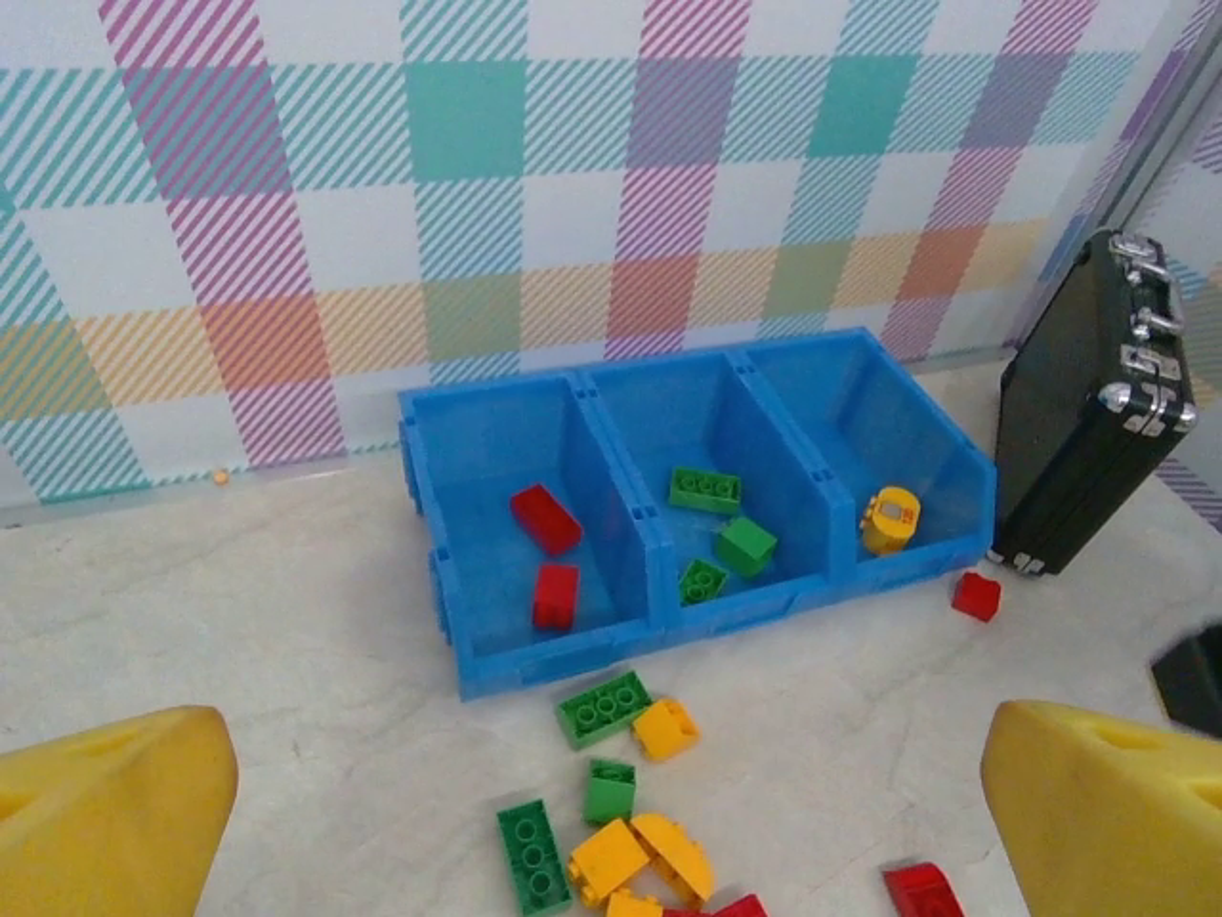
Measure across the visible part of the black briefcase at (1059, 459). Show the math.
Physical span: about 28.1 cm
Edges: (997, 558), (1173, 281)
Span in the image = sqrt((1173 - 997)^2 + (558 - 281)^2) = 328 px
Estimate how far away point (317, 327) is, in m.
0.63
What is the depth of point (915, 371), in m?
0.93
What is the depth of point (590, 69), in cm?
56.1
